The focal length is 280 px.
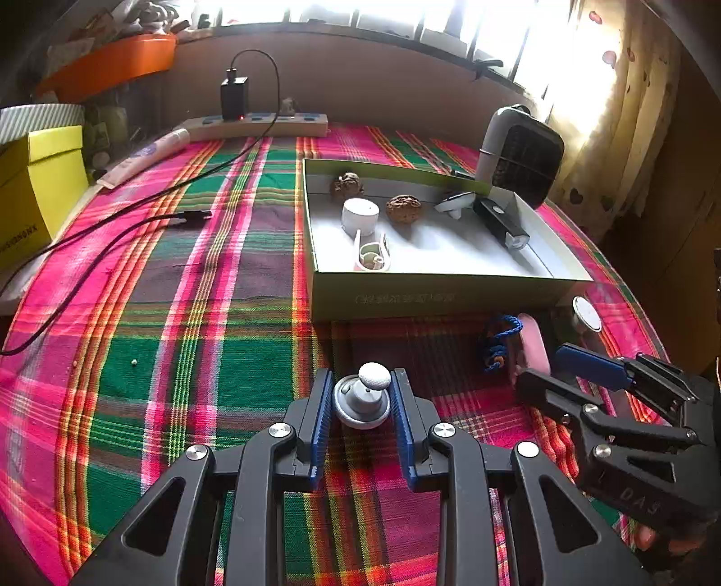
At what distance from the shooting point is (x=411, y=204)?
0.685 ft

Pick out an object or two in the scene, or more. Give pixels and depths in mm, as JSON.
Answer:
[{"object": "desk", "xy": [189, 316], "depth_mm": 135}]

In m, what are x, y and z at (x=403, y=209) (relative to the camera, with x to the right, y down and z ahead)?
(0.034, -0.076, 0.209)

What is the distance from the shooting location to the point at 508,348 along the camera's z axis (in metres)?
0.142

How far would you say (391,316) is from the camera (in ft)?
0.510

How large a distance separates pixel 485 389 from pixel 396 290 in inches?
2.96

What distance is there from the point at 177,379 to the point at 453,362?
14.7cm

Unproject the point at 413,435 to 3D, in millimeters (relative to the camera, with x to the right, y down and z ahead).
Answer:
(16, 38, 76)

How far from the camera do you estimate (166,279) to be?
0.485 ft

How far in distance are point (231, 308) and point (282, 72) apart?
1.718ft

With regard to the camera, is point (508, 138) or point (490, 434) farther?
point (508, 138)

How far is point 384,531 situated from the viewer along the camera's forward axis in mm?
87

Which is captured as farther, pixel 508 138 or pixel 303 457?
pixel 508 138

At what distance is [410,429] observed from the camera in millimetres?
79

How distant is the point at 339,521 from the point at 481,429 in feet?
0.273

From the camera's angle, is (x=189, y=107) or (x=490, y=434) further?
(x=189, y=107)

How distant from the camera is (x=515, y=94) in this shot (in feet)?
1.557

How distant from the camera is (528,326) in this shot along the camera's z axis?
0.474 ft
